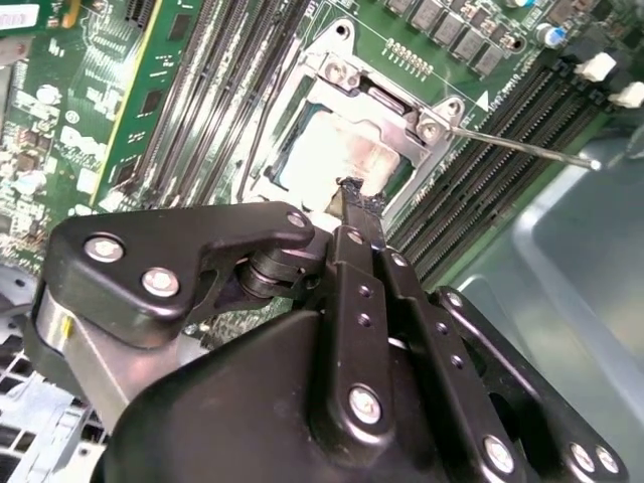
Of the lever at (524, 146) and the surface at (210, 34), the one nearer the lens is the lever at (524, 146).
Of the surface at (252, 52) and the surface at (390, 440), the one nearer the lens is the surface at (390, 440).
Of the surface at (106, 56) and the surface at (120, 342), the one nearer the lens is the surface at (120, 342).
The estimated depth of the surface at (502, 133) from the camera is 17.4 cm.
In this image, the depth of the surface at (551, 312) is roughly 16.0 cm.
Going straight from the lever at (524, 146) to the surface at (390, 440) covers 10.5 cm.
